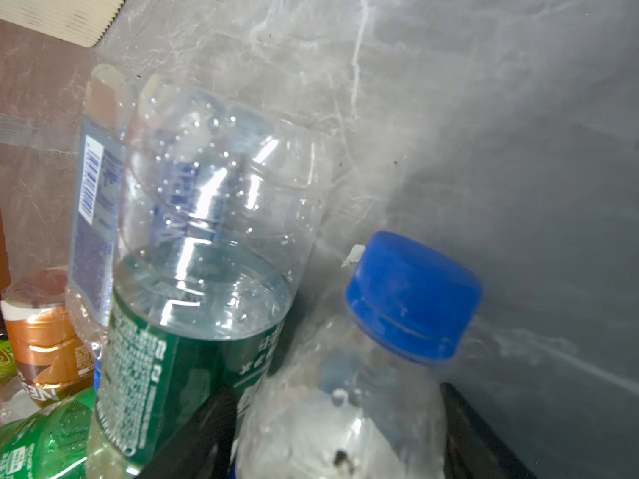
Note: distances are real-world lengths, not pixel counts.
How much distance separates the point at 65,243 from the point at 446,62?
408mm

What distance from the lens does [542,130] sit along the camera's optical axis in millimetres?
77

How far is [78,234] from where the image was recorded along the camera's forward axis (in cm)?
13.7

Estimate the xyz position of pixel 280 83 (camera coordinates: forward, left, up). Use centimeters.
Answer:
(13.4, 1.8, 6.8)

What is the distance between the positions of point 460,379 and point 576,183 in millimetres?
65

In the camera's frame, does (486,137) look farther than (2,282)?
No

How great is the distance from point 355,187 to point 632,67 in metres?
0.081

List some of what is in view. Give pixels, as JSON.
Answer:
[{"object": "clear blue-capped bottle", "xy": [413, 297]}]

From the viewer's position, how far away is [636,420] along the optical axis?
0.068 m

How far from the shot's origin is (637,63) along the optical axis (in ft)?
0.213

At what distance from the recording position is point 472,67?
3.40 inches

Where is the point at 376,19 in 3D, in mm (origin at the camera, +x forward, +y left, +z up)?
(104, -21, 77)

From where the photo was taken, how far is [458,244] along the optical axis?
9.2cm

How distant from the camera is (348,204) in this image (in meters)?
0.115

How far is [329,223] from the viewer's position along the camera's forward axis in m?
0.122

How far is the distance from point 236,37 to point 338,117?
0.264ft

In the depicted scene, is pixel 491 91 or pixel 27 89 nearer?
pixel 491 91

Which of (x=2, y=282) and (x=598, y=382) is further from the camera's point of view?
(x=2, y=282)
